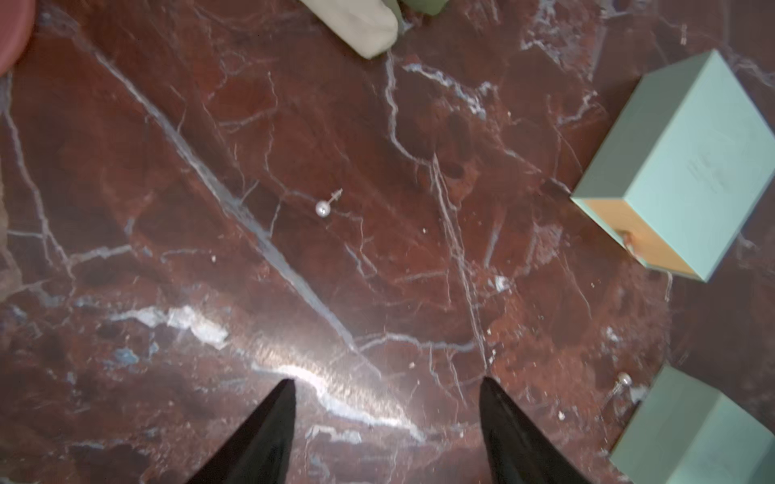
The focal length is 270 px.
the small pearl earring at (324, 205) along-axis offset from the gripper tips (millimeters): 81
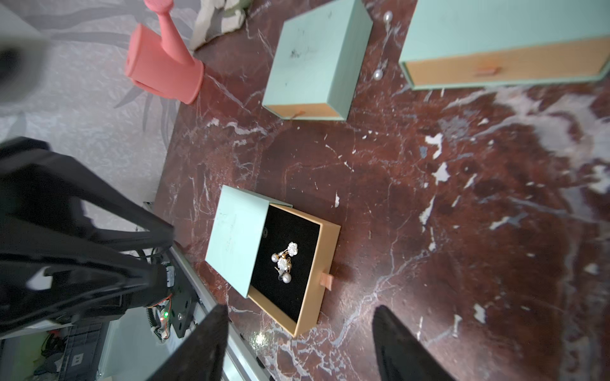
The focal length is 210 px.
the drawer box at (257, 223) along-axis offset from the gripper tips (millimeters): 116
